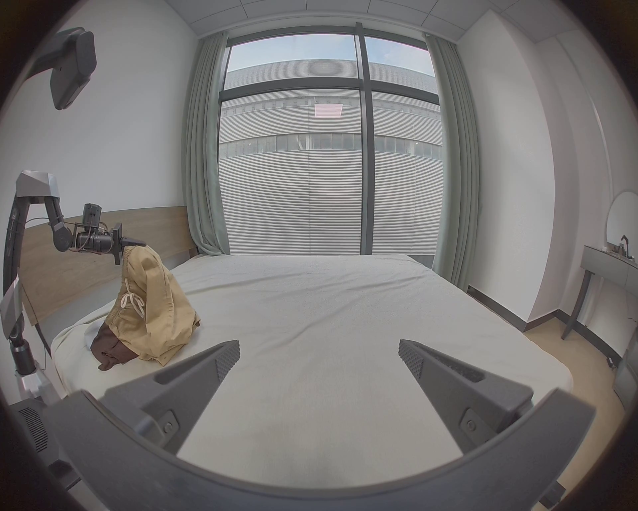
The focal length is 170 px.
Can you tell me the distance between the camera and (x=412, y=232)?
1446 mm

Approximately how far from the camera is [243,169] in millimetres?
1405

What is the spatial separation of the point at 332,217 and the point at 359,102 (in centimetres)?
115.0

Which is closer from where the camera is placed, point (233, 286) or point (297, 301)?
point (297, 301)

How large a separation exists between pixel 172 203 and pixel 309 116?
1.429 m

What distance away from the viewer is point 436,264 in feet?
4.596

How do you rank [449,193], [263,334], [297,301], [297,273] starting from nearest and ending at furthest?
[263,334], [297,301], [297,273], [449,193]

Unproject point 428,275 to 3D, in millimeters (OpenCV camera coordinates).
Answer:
(692, 120, 969)

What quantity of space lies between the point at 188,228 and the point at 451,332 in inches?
74.94

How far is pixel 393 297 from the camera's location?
2.402ft

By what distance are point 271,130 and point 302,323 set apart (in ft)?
5.274

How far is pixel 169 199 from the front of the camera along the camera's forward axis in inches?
44.50

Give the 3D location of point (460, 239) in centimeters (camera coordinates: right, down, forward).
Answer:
(128.7, -15.5, 128.4)

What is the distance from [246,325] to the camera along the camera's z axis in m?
0.558

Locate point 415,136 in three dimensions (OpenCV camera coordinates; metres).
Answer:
(0.886, -1.084, 1.243)

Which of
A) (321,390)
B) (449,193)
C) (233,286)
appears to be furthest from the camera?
(449,193)

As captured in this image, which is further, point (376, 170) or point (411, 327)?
point (376, 170)

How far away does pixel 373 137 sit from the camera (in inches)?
48.49

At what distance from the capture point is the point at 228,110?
1.252m

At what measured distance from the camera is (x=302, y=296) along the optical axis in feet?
2.522

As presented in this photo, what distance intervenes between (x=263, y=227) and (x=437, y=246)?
1635 mm

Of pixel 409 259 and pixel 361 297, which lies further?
pixel 409 259

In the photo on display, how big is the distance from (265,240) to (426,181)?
159.4 centimetres
